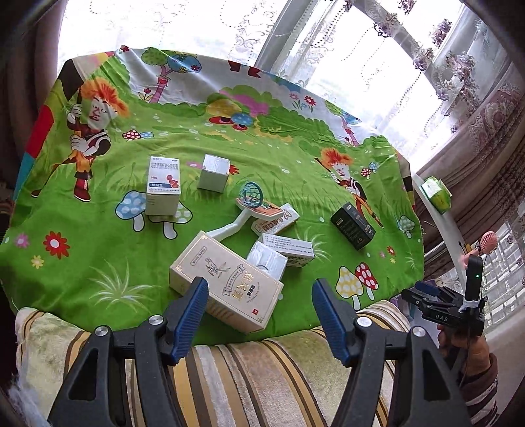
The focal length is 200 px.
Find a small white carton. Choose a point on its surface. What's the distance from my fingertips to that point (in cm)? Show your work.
Where the fingertips would meet: at (258, 280), depth ~ 13.1 cm
Small white carton: at (214, 174), depth ~ 26.8 cm
Forward = object depth - fingertip depth = 26.8 - 13.1 = 13.7 cm
Right of the fingertips ~ -6.2 cm
Down from the fingertips ~ -10.8 cm
Total distance = sqrt(forward**2 + right**2 + down**2) = sqrt(13.7**2 + (-6.2)**2 + (-10.8)**2) = 18.5 cm
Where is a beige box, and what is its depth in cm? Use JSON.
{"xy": [243, 294], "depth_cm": 16.9}
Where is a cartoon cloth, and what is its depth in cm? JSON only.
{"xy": [164, 102], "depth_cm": 35.7}
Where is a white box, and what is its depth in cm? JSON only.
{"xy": [163, 190], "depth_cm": 20.6}
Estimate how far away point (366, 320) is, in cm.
7.3
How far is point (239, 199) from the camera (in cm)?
28.8
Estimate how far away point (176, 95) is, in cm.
37.5
